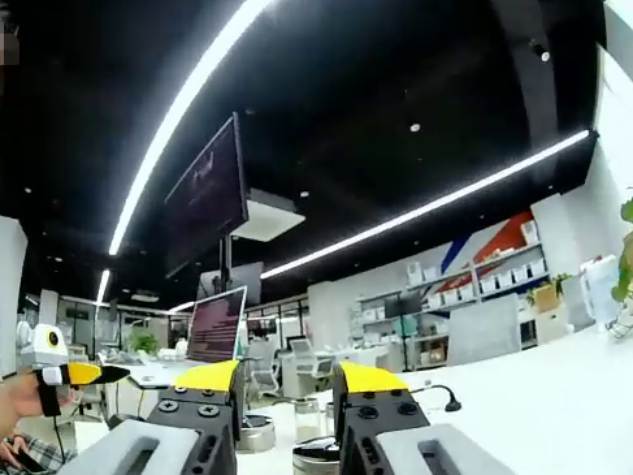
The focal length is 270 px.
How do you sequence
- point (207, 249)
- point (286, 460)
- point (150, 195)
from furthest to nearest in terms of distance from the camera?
point (150, 195), point (207, 249), point (286, 460)

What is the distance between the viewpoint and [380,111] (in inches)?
98.16

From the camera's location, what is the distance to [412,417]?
63 millimetres

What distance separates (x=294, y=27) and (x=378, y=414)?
7.329 feet

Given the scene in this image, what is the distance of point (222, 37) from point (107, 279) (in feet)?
17.773

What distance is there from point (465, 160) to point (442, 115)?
1039 mm

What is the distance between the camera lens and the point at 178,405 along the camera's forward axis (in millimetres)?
62

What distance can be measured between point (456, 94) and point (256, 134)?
6.990 ft

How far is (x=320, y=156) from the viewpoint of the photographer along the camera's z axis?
3.025 meters

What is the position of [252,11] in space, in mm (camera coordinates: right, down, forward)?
(-320, -1286, 1126)

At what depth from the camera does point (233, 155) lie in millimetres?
711

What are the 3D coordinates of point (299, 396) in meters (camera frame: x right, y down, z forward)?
(-0.199, 2.302, 3.499)

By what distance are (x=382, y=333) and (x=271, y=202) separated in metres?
3.463

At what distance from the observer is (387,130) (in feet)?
9.007

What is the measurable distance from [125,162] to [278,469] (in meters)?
3.266

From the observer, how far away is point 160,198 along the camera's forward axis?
3183mm

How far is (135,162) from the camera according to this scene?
2.517m

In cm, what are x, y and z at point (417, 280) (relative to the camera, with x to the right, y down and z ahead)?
(206.2, 85.6, 523.9)

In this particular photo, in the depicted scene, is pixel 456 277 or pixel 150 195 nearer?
pixel 150 195

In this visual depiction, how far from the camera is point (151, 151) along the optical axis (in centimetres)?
203.4

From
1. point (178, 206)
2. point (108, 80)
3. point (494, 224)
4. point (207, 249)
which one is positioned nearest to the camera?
point (207, 249)

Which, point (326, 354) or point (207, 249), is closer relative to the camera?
point (207, 249)

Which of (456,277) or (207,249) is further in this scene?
(456,277)
